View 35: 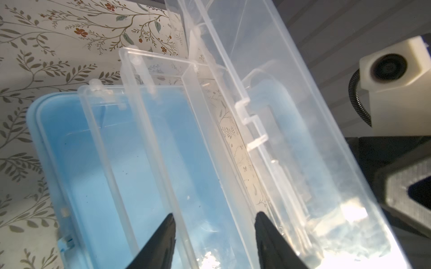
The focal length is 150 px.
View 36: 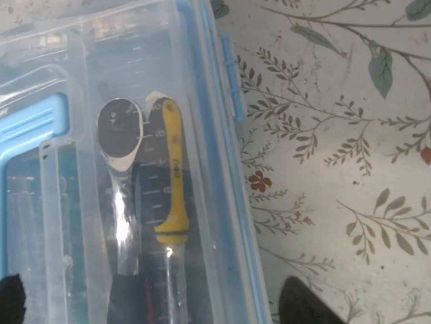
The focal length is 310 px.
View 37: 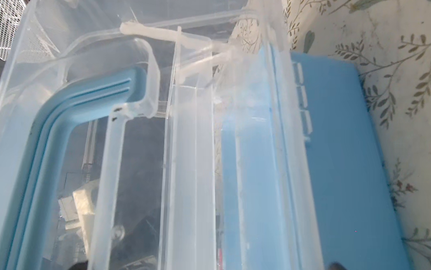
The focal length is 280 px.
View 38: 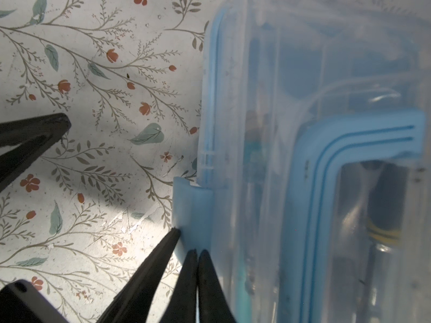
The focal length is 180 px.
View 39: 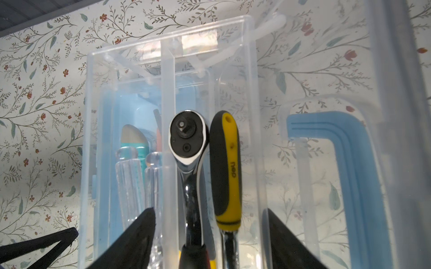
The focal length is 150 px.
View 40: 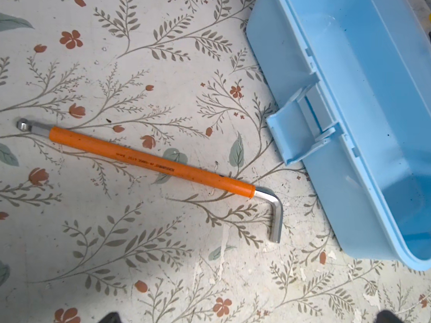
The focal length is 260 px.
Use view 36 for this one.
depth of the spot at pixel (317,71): 243mm
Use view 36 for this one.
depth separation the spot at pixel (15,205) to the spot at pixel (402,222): 104mm
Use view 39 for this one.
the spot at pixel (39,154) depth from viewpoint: 340mm
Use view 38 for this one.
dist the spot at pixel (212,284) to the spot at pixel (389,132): 88mm
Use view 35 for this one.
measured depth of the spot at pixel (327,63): 368mm
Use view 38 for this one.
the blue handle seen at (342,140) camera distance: 74mm
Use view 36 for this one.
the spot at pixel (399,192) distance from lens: 236mm
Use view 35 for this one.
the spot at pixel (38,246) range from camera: 141mm
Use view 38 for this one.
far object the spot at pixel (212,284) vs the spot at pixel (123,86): the spot at pixel (123,86)
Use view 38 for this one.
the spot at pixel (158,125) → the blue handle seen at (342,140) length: 151mm
